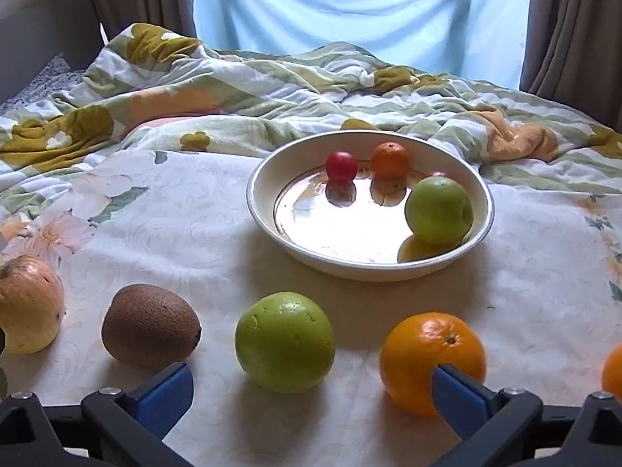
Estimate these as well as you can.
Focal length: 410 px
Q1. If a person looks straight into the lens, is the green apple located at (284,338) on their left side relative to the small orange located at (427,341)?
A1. no

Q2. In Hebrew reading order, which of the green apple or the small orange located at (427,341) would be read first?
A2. the small orange

